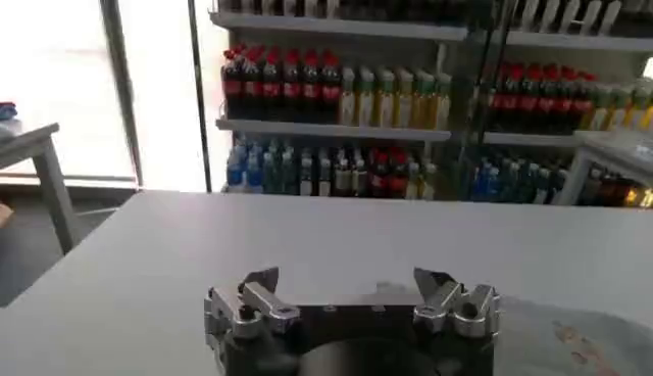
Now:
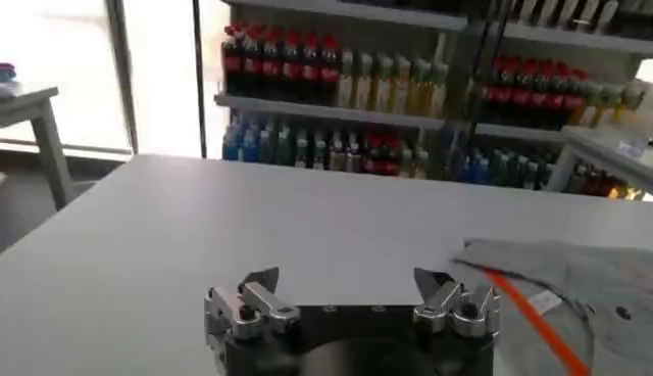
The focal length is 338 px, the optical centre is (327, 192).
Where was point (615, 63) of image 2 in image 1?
[622, 64]
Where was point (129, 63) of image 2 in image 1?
[130, 93]
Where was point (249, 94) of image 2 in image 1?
[251, 116]
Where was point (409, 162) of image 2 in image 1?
[417, 176]
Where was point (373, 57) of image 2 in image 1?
[375, 72]
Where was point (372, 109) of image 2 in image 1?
[377, 125]
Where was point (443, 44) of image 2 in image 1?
[444, 55]
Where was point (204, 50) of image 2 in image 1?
[204, 75]
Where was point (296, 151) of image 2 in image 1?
[301, 171]
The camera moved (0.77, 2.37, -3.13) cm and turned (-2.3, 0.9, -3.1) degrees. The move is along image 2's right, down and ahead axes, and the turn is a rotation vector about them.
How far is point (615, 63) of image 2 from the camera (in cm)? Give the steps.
Same point in image 1: (622, 64)
Lens distortion: small
Without the rotation = (622, 64) rotated by (2.3, -0.9, 3.1) degrees = (624, 66)
Shift in x = 624 - 615 = 9 px, too small to triangulate
Estimated depth ~ 159.0 cm
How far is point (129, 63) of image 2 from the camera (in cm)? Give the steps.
Same point in image 1: (130, 93)
Lens distortion: small
Without the rotation = (130, 93) rotated by (2.3, -0.9, 3.1) degrees = (126, 66)
Shift in x = 126 - 129 = -3 px, too small to triangulate
Estimated depth ~ 180.7 cm
